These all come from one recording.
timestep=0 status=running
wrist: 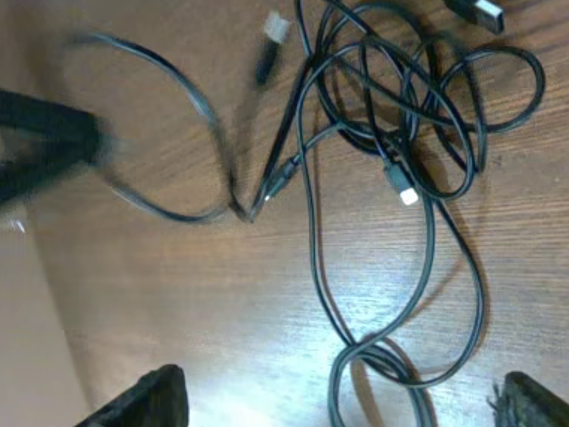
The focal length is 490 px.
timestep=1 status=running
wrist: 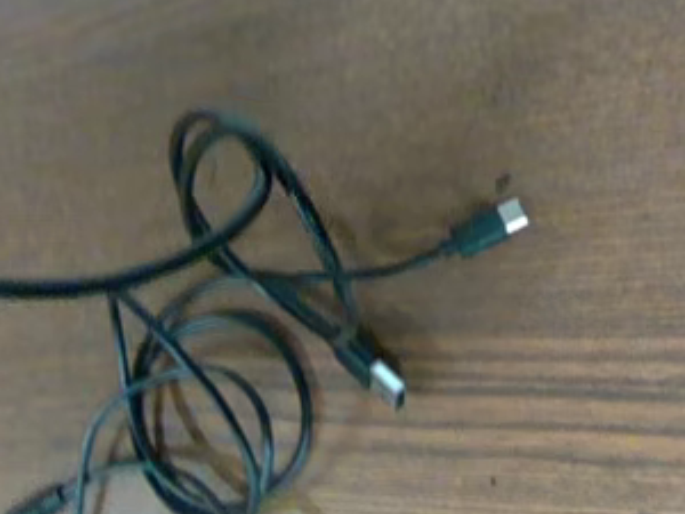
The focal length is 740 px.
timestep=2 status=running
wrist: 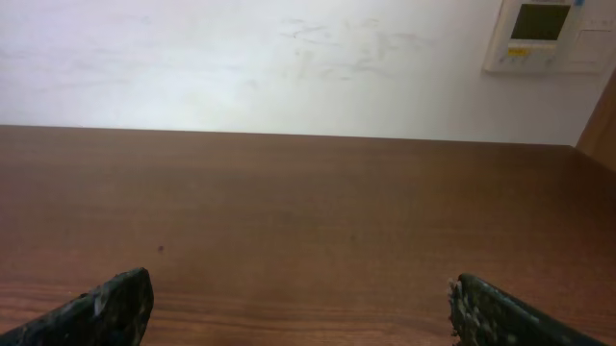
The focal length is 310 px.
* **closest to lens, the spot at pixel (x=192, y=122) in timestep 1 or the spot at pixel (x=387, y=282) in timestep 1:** The spot at pixel (x=387, y=282) in timestep 1.
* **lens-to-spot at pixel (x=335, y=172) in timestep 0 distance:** 29.4 cm.
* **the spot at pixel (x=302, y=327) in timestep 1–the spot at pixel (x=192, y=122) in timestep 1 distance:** 9.6 cm.
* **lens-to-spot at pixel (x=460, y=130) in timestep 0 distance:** 21.6 cm.
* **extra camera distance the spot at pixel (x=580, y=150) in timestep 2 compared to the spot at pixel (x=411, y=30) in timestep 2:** 8.9 cm.
